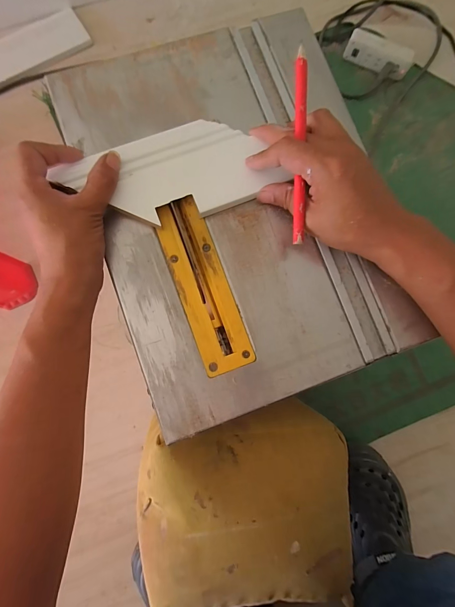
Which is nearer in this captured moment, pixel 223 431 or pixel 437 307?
pixel 437 307

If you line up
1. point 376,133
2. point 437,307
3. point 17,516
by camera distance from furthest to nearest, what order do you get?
1. point 376,133
2. point 437,307
3. point 17,516

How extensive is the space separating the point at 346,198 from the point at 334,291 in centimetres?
9.5

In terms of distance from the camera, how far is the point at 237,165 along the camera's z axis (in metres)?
0.307

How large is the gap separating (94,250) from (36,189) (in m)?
0.070

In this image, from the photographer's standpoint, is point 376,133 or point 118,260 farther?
point 376,133

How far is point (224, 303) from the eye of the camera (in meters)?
0.301

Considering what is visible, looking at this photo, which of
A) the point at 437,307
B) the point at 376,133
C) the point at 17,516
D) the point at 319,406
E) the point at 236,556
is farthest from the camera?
the point at 376,133

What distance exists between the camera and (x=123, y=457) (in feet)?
1.833

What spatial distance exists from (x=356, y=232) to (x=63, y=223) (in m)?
0.253

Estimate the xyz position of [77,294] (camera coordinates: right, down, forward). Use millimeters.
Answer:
(-129, -8, 260)

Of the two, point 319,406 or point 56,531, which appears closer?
point 56,531

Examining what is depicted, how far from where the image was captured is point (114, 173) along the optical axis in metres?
0.285

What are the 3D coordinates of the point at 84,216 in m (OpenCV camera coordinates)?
(-0.127, -0.077, 0.268)

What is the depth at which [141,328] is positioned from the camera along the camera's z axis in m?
0.292

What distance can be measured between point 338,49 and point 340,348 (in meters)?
0.691

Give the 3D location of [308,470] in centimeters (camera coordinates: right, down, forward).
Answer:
(8.9, 18.3, 33.2)

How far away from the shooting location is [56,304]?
0.825ft

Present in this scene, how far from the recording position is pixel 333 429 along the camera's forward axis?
14.58 inches

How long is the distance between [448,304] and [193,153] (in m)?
0.279

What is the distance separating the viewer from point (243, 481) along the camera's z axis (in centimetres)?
32.0

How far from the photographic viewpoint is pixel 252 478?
32.2 centimetres

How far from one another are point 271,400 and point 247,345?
2.23 inches
